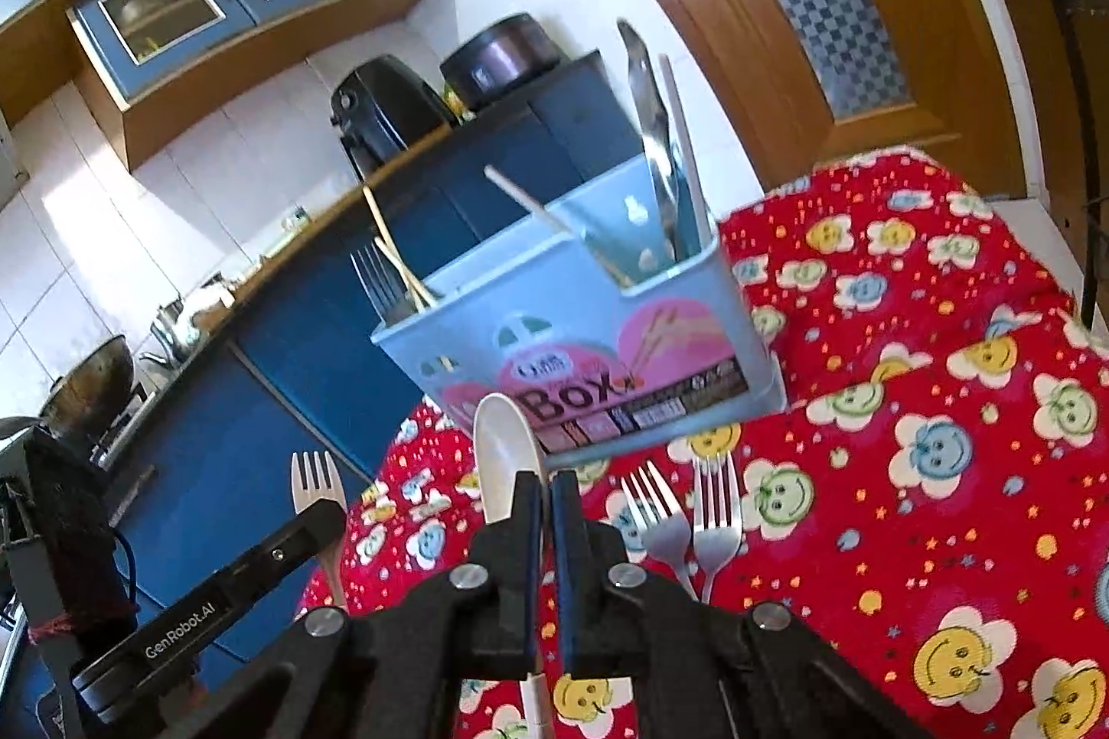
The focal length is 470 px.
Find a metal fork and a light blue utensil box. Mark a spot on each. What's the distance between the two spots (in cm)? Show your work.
Metal fork: pixel (660, 520), depth ≈ 21.4 cm
Light blue utensil box: pixel (609, 368), depth ≈ 22.2 cm
Gap across the image ≈ 7.8 cm
Depth gap = 22.2 - 21.4 = 0.8 cm
Straight-line distance = √(gap across the image² + depth gap²) = √(7.8² + 0.8²) = 7.8 cm
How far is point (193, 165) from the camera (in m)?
0.884
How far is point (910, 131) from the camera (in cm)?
84.2
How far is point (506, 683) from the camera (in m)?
0.189
